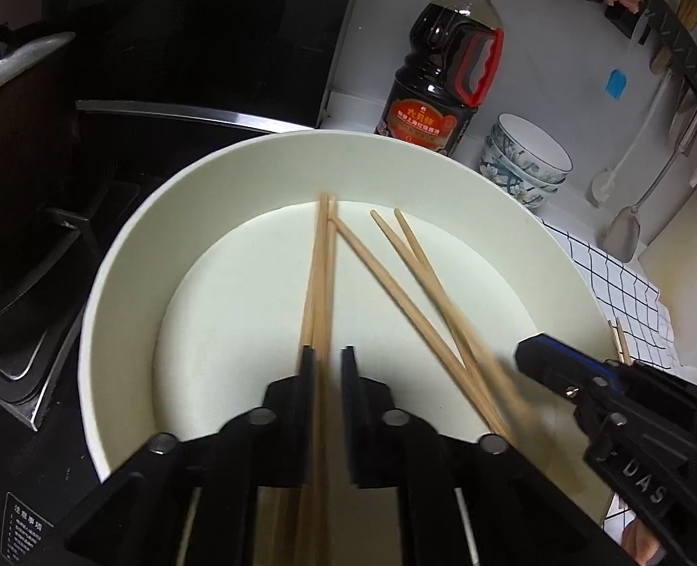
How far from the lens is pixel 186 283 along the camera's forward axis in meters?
0.165

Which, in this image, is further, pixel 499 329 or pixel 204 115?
pixel 204 115

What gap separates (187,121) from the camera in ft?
1.048

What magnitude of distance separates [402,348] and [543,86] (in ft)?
1.372

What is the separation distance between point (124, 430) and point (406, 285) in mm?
180

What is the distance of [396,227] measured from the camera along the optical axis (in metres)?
0.241

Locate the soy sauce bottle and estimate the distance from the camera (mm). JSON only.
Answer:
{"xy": [442, 67], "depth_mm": 260}

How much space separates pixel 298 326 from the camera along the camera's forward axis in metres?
0.172

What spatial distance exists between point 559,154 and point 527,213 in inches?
8.11

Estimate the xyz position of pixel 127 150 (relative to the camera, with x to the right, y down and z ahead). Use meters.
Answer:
(-0.238, -0.144, 0.264)

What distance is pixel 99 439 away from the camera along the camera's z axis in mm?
64

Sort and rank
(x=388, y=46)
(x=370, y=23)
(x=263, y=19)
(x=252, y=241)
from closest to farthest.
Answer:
(x=252, y=241), (x=263, y=19), (x=370, y=23), (x=388, y=46)

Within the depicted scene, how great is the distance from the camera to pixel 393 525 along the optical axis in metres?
0.121

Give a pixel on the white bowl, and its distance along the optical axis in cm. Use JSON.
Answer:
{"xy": [129, 260], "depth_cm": 11.2}

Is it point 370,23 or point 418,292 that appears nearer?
point 418,292

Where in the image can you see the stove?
(4, 369)

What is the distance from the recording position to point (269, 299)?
0.177 meters

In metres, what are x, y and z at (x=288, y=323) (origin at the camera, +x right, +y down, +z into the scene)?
(-0.032, 0.022, 0.172)

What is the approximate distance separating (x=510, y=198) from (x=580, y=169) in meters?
0.344

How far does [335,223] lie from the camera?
22.1 centimetres
